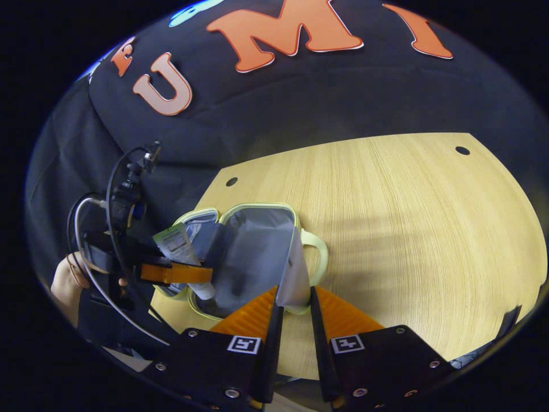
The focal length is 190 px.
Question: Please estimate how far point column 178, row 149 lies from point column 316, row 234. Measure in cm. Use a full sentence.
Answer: The distance separating point column 178, row 149 and point column 316, row 234 is roughly 75.6 centimeters.

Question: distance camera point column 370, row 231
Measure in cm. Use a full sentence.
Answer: Relative to the camera, point column 370, row 231 sits at a depth of 33.5 centimeters.

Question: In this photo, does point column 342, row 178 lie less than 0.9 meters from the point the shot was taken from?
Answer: Yes

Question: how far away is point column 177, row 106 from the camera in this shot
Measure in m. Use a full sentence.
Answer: The range from the camera to point column 177, row 106 is 0.520 meters.

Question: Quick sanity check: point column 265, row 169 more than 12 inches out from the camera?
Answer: Yes

